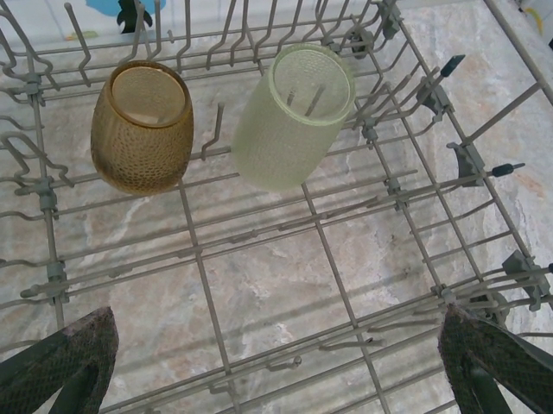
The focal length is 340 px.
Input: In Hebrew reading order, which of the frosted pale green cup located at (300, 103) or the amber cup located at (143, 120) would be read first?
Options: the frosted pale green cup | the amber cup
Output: the frosted pale green cup
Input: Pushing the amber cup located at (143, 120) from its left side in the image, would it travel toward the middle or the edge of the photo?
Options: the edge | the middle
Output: the middle
